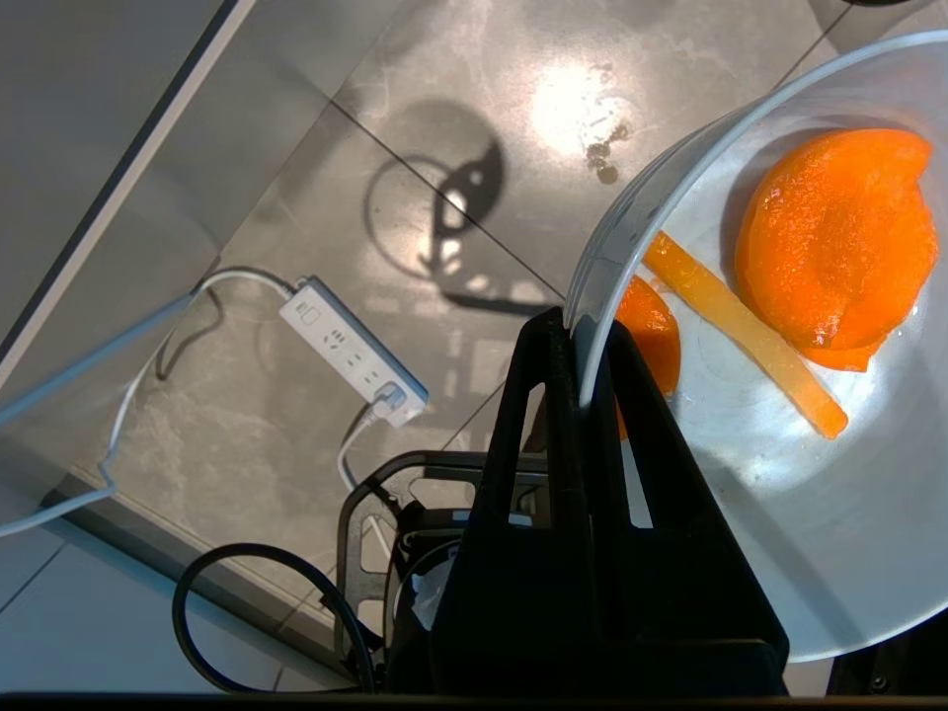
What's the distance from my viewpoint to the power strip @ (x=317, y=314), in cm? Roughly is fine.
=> ~78 centimetres
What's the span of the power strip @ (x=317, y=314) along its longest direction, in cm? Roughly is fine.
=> ~21 centimetres
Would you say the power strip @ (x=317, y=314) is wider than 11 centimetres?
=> No
